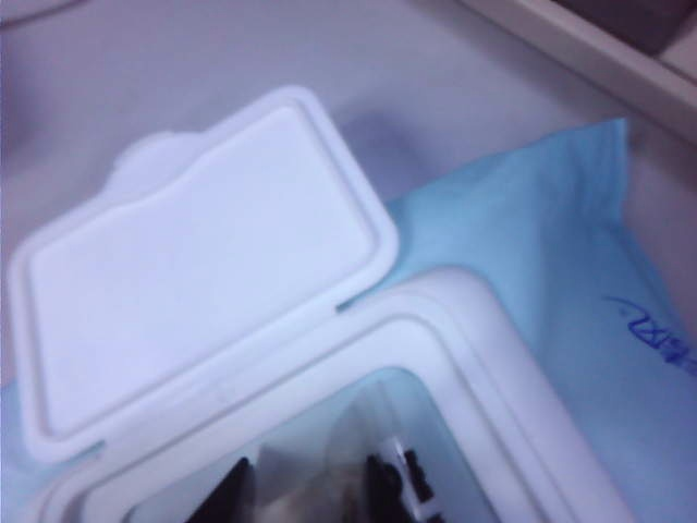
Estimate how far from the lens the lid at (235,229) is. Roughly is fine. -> 12 cm
